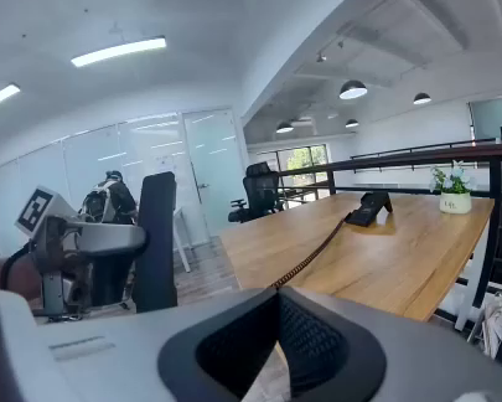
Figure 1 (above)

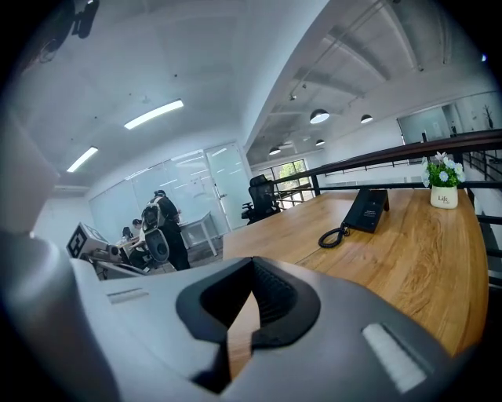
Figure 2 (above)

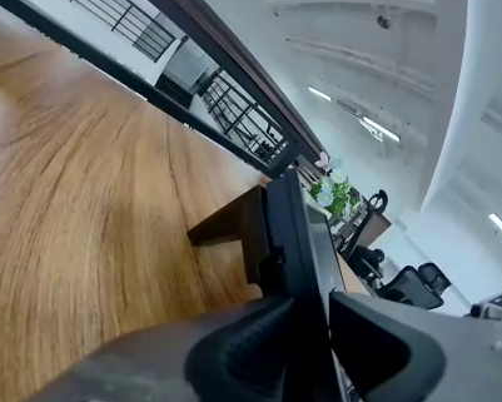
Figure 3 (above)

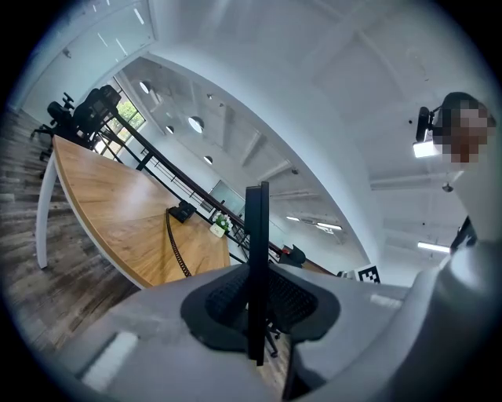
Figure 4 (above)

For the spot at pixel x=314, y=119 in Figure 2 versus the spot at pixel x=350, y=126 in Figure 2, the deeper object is the spot at pixel x=350, y=126 in Figure 2.
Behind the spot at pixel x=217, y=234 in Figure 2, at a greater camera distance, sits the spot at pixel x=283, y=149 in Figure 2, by 2.26 metres.
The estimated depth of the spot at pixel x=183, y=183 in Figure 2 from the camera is 2.88 metres.
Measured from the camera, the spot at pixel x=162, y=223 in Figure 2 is 1.40 metres away.
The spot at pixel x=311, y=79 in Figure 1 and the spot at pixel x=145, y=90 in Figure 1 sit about 3.90 metres from each other.
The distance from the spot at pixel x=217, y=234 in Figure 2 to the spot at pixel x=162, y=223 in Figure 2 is 1.82 metres.
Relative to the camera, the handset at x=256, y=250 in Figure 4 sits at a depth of 0.10 metres.
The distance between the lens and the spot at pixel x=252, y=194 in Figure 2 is 2.30 metres.
